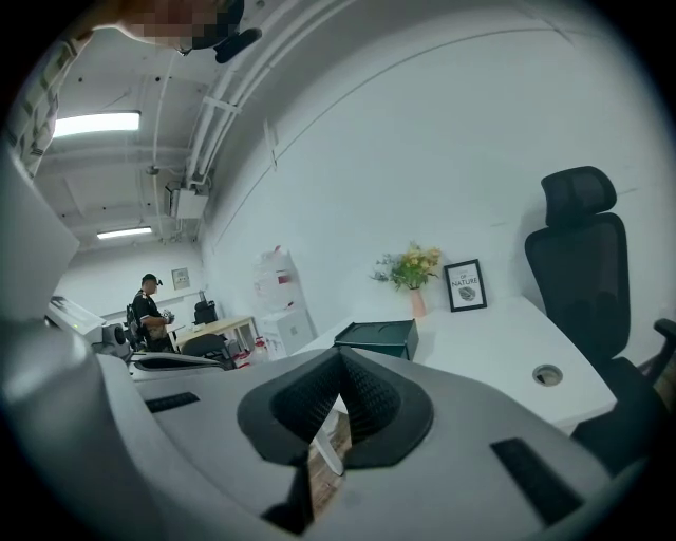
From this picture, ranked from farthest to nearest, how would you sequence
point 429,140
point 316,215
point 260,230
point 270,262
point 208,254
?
point 208,254, point 260,230, point 270,262, point 316,215, point 429,140

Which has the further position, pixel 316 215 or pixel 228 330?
pixel 228 330

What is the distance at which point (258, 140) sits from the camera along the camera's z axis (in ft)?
4.56

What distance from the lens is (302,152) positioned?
40.96 inches

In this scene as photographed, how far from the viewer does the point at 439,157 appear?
1.864 ft

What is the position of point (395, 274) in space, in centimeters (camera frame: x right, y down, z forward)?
(23.1, 2.2, 62.8)

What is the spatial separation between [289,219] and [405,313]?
41.57 inches

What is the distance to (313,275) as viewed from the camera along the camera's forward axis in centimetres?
114.8

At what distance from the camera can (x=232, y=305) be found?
2.52m

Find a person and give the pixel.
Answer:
[149,306]

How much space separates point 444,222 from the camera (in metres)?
0.62

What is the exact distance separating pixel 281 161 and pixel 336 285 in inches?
45.85

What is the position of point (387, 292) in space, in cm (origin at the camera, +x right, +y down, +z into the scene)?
(26.1, 12.6, 83.4)

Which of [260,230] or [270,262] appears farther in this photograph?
[260,230]

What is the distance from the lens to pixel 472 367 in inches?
10.82

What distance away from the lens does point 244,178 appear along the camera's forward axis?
64.33 inches

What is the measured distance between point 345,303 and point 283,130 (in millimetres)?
1580

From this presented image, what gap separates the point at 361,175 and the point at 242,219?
1.64 metres
